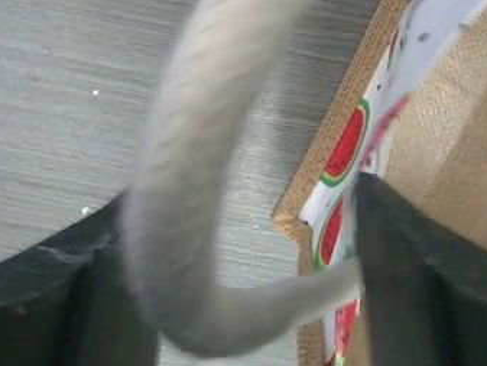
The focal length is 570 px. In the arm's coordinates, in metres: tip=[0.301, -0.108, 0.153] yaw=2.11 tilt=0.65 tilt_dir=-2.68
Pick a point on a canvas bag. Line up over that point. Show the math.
Canvas bag: at (483, 136)
Going straight down, the gripper lands at: (251, 86)
Error right in the image ~ 0.122 m
Error up in the image ~ -0.026 m
Image right, in the arm's axes = (cos(yaw), sin(yaw)) = (cos(2.11), sin(2.11)) = (-0.513, 0.858)
Image up, in the arm's axes = (-sin(yaw), cos(yaw)) = (-0.858, -0.513)
Move = error right * image right + error up * image up = 0.122 * (-0.513, 0.858) + (-0.026) * (-0.858, -0.513) = (-0.040, 0.118) m
Target = tip + move = (0.301, -0.108) + (-0.040, 0.118) = (0.261, 0.010) m
Length of the move = sqrt((-0.040)**2 + 0.118**2) = 0.125 m
Lined up before the move (within 0.02 m)? 0.125 >= 0.02, so no
